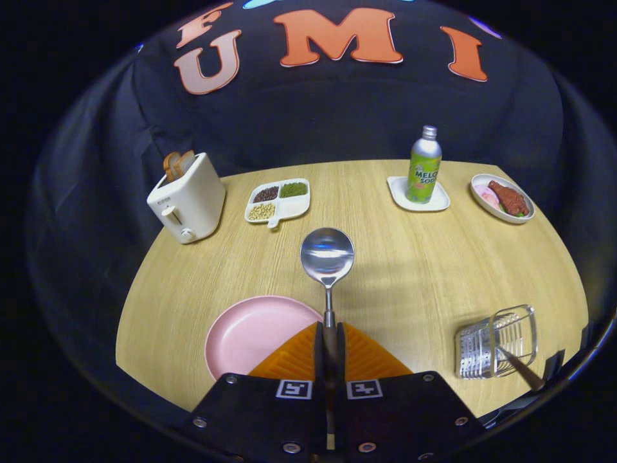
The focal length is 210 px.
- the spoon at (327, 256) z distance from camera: 15.1 cm.
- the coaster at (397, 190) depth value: 47.3 cm.
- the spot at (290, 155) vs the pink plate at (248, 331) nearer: The pink plate at (248, 331).
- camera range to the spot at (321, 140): 65.2 cm.
